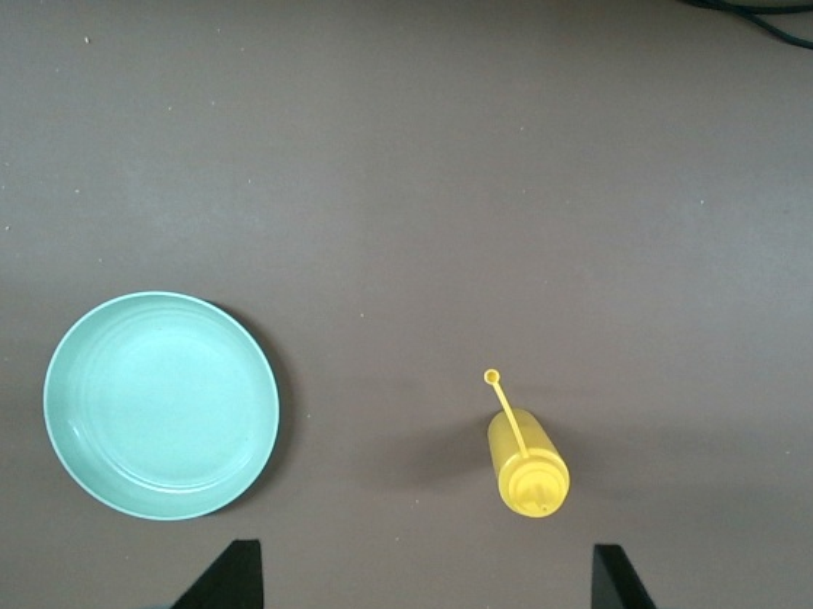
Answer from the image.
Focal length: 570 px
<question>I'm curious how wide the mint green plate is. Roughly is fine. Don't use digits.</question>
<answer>Twenty centimetres.</answer>
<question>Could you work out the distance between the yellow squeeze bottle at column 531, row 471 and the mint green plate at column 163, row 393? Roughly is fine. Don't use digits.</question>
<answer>Thirty-four centimetres.</answer>
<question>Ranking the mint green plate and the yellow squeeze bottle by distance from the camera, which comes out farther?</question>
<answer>The mint green plate.</answer>
